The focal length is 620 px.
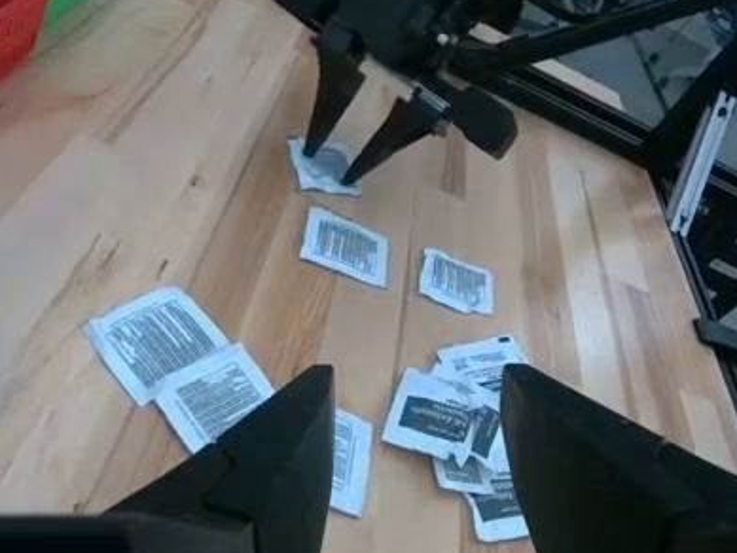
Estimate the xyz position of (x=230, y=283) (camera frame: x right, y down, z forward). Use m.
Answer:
(-0.076, 0.004, 0.339)

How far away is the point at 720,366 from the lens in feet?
1.588

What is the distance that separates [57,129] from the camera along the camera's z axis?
363 mm

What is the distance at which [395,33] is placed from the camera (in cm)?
35.5

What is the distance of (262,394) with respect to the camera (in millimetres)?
297

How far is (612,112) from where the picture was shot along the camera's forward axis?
701mm

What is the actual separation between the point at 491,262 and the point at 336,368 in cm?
17.3

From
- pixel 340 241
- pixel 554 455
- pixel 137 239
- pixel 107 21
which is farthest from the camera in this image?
pixel 107 21

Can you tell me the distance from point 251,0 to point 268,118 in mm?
182

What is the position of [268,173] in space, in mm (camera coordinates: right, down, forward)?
(-67, -69, 414)

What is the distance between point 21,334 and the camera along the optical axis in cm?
27.0

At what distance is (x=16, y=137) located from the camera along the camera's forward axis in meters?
0.346

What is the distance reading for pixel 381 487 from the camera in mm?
292

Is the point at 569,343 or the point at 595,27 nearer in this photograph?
the point at 569,343

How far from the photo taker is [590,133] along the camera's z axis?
0.675 metres

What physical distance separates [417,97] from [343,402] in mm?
202

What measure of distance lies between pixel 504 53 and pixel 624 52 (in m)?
3.643

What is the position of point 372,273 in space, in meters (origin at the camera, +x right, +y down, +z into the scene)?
(0.002, -0.002, 0.389)

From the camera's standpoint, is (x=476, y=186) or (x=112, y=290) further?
(x=476, y=186)

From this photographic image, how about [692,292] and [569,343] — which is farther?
[692,292]

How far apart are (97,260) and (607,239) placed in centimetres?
42.0

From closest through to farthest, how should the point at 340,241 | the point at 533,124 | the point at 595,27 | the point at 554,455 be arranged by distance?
the point at 554,455 → the point at 340,241 → the point at 595,27 → the point at 533,124

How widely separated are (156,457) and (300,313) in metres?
0.116
